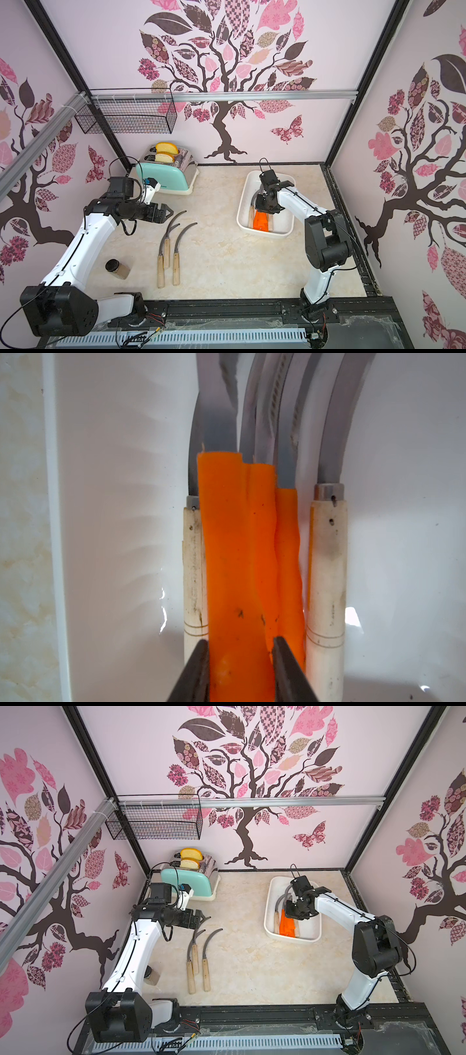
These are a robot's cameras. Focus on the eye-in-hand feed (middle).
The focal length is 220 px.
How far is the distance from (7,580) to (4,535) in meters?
0.05

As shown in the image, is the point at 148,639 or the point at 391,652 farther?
the point at 148,639

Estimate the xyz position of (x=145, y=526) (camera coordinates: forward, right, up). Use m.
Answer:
(0.166, -0.065, 0.001)

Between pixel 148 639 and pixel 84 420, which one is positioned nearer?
pixel 84 420

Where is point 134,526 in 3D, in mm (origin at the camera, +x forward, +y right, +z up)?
(159, -69, 1)

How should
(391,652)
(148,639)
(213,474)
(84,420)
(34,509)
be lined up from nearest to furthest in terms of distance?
(213,474) → (84,420) → (391,652) → (148,639) → (34,509)

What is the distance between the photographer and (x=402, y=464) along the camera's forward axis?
12.8 centimetres

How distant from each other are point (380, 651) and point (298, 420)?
15.7 cm

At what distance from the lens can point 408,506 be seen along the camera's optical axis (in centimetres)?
13.0

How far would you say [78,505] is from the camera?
0.412 feet

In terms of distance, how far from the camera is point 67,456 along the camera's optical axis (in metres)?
0.12

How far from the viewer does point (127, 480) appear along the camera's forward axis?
15.0 centimetres

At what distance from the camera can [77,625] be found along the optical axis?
13.4cm

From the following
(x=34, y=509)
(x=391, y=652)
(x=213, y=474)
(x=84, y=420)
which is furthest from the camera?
(x=34, y=509)

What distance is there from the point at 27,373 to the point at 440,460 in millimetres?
328

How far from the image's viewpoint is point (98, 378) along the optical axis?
0.412 ft

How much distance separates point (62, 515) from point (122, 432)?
0.191ft

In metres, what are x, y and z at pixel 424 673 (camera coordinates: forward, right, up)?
(0.140, 0.129, -0.092)

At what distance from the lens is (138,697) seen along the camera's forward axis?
16.0 cm

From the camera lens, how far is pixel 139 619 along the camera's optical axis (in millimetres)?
173

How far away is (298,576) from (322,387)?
111 mm

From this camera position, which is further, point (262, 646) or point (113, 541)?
point (113, 541)

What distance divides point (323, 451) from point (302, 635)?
11.0 centimetres
